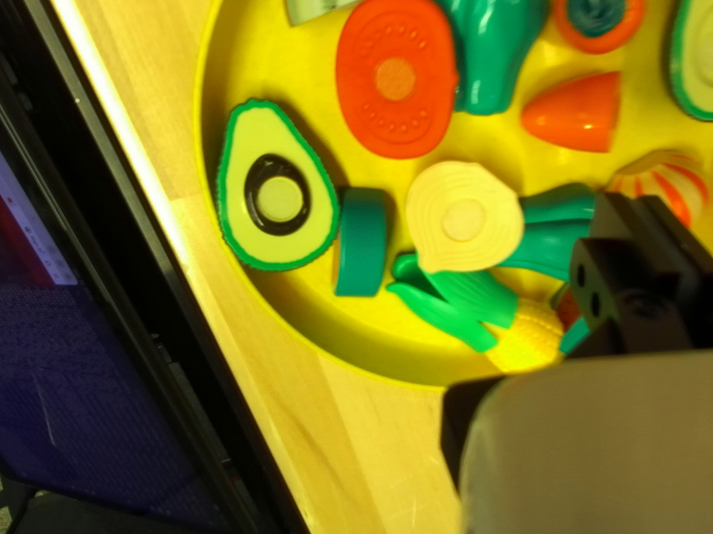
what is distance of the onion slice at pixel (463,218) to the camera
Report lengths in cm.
Approx. 23.9 centimetres
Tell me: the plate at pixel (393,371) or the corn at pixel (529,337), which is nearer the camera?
The corn
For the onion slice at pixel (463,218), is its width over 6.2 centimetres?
No
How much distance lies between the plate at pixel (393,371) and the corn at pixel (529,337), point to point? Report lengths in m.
Approx. 0.179 metres
